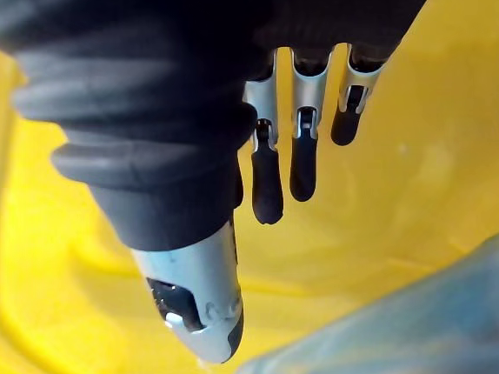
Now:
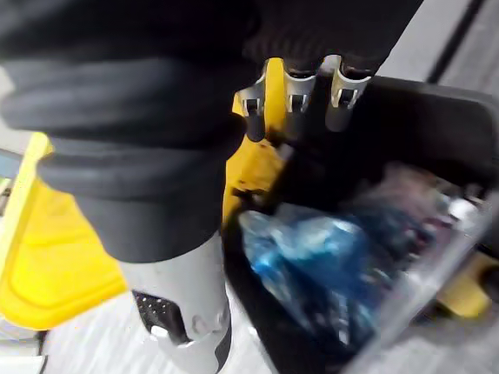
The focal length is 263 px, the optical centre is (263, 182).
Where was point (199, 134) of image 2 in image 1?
on the gripper
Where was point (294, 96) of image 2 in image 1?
moved
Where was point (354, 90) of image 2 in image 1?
on the gripper
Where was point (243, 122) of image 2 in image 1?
on the gripper
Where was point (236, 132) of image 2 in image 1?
on the gripper
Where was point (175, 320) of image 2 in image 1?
on the gripper
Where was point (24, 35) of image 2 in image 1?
on the gripper
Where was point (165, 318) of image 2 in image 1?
on the gripper
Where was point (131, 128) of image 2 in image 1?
on the gripper
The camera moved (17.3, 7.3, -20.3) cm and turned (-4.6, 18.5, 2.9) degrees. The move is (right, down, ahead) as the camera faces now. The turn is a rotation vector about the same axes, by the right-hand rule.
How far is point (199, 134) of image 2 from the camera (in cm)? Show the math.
Match in image 1: it moves with the camera, so can't triangulate
Estimated depth ≈ 5.1 cm
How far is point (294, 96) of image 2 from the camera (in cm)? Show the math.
Match in image 1: it moved, so can't triangulate
Estimated depth ≈ 16.9 cm
